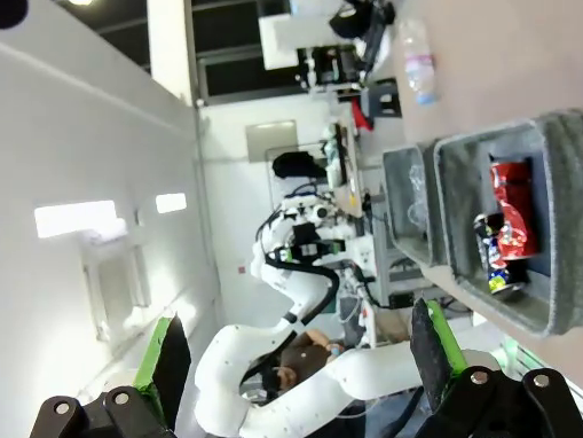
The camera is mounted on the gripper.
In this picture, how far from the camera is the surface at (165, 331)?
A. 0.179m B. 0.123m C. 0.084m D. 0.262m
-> B
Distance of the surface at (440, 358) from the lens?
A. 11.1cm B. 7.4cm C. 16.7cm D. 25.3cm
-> A
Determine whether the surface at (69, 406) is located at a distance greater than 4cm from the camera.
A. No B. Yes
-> B
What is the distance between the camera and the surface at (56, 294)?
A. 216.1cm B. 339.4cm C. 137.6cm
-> A
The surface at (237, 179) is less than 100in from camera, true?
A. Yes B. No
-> B
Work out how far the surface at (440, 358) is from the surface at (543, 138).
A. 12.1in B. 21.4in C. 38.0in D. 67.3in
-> A
